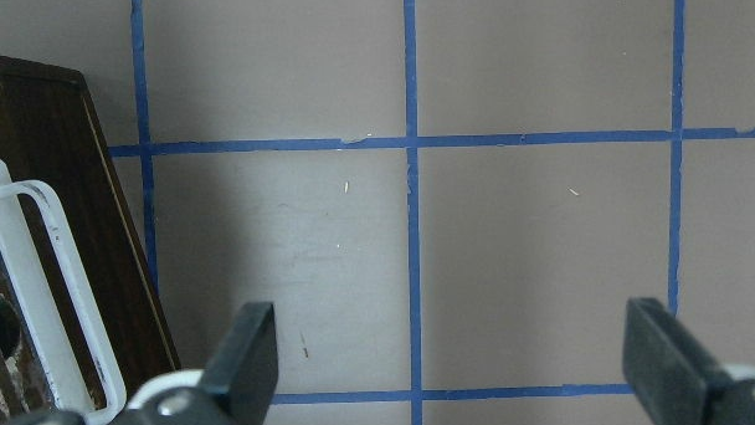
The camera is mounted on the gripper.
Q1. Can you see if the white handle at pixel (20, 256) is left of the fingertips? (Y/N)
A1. Y

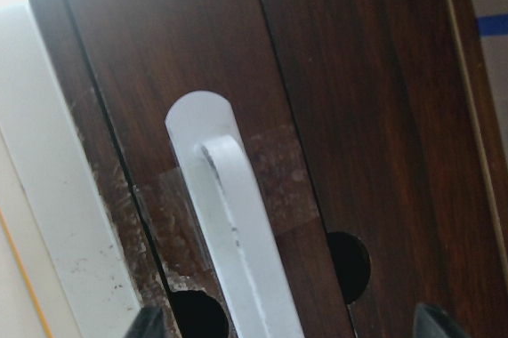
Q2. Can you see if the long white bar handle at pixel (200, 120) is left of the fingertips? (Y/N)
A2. Y

